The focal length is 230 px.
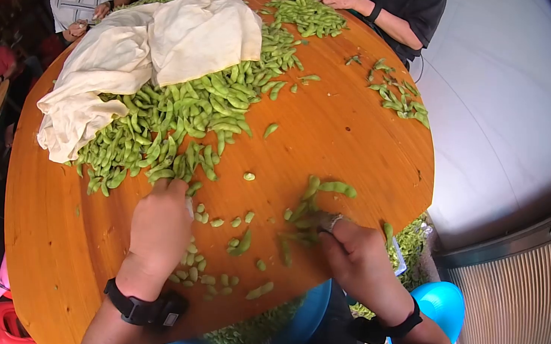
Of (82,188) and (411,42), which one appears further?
(411,42)

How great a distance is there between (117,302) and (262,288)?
184 millimetres

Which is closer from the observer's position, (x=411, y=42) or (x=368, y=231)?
(x=368, y=231)

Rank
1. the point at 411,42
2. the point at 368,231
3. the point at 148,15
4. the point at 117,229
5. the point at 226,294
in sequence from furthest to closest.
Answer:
the point at 411,42
the point at 148,15
the point at 117,229
the point at 226,294
the point at 368,231

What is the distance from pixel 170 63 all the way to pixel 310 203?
1.009 ft

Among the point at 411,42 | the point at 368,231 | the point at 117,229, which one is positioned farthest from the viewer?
the point at 411,42

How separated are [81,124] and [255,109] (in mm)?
315

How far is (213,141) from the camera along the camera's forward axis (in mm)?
362

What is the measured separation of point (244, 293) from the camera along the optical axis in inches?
10.68

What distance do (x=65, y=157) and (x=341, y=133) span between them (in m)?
0.518

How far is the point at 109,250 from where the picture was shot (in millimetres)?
282

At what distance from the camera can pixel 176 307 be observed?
24.6 cm

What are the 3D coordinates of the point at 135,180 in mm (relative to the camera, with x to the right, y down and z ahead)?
(-233, 13, 333)

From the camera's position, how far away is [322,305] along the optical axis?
39.7 cm

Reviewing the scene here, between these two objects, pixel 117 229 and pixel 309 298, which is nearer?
pixel 117 229

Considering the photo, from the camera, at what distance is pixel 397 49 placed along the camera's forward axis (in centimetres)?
68.7

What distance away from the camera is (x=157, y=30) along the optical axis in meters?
0.326

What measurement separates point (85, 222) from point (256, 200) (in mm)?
307

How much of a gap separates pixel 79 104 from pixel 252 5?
564 millimetres

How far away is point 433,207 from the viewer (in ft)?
3.763

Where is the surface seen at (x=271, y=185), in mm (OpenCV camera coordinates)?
(-6, 19, 338)

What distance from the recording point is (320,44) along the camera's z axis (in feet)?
1.576

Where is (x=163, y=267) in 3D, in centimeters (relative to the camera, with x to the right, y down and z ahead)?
(-11.7, 10.3, 20.9)
